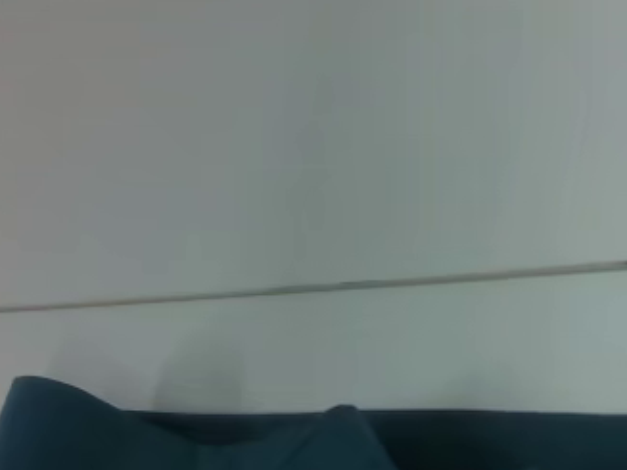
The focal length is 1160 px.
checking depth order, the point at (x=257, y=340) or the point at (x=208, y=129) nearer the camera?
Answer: I'd say the point at (x=257, y=340).
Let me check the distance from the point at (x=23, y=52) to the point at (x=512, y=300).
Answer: approx 33.7 cm
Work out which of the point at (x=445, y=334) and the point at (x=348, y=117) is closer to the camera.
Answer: The point at (x=445, y=334).
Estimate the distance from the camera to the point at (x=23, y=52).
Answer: Its depth is about 62.8 cm.
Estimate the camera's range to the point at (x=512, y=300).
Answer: Close to 39.7 cm.
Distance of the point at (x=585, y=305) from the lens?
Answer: Depth: 38.2 cm.
